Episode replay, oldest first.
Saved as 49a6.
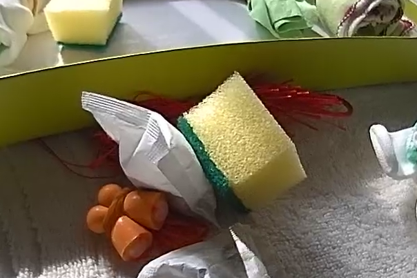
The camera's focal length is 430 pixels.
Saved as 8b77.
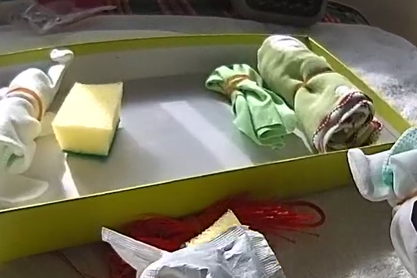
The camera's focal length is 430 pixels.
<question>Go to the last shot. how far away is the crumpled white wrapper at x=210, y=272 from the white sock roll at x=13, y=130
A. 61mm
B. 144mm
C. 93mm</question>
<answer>B</answer>
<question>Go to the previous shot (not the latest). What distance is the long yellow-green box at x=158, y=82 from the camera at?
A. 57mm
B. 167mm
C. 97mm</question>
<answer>B</answer>
